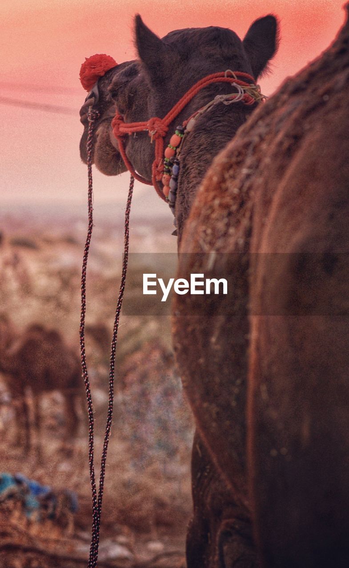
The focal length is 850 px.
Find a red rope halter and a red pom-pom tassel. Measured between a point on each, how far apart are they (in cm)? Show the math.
Red rope halter: at (164, 123), depth ≈ 181.5 cm
Red pom-pom tassel: at (95, 69), depth ≈ 202.0 cm
Gap across the image ≈ 23.8 cm
Depth gap = 202.0 − 181.5 = 20.5 cm
Straight-line distance = √(gap across the image² + depth gap²) = √(23.8² + 20.5²) = 31.4 cm
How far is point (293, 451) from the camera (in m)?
1.253
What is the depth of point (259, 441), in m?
1.281
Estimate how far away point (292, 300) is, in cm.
126.7
